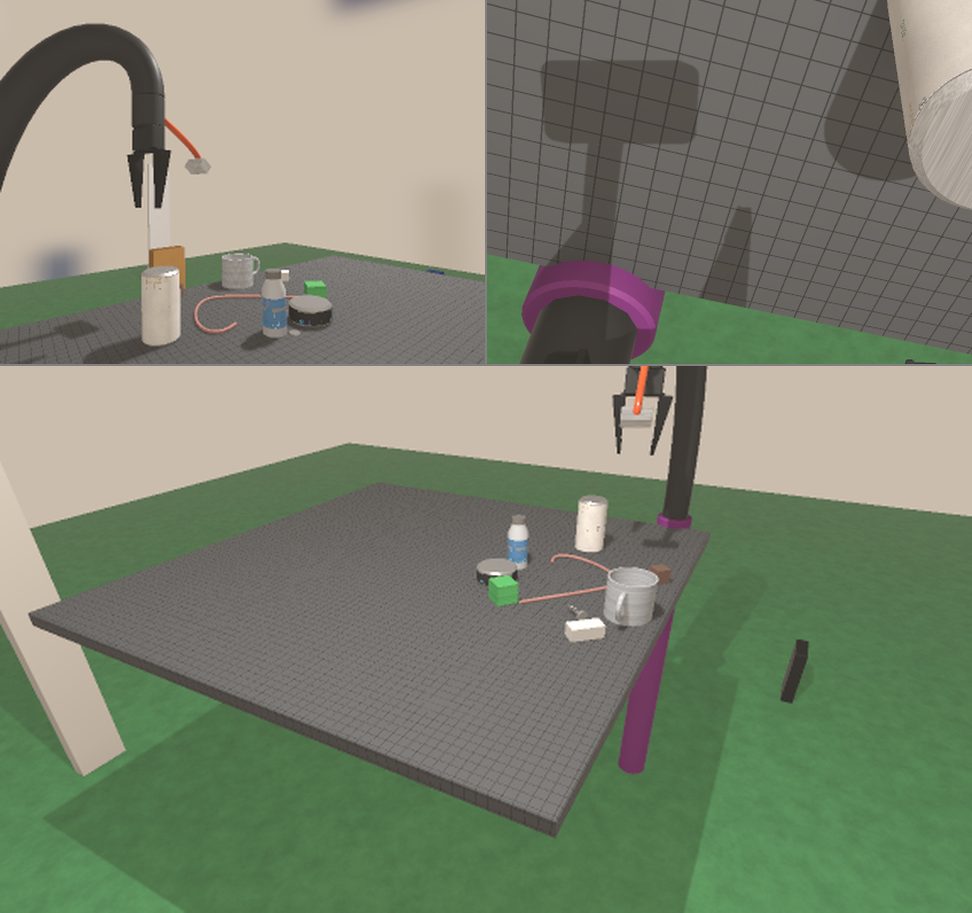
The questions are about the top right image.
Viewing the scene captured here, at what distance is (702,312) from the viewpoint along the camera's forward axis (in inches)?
75.20

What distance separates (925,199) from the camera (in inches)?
16.23

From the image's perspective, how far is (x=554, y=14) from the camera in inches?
14.10

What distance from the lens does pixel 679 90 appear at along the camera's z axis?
0.380 meters

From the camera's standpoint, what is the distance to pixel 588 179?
1.410 feet

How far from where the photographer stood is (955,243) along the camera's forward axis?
17.06 inches

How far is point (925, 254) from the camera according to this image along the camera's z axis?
1.453ft

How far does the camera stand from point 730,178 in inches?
16.44

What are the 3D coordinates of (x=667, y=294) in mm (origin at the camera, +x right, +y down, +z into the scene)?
(-158, 291, 1876)

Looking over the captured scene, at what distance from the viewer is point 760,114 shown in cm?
38.5

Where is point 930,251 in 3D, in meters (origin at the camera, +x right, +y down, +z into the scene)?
(0.128, 0.044, 0.440)
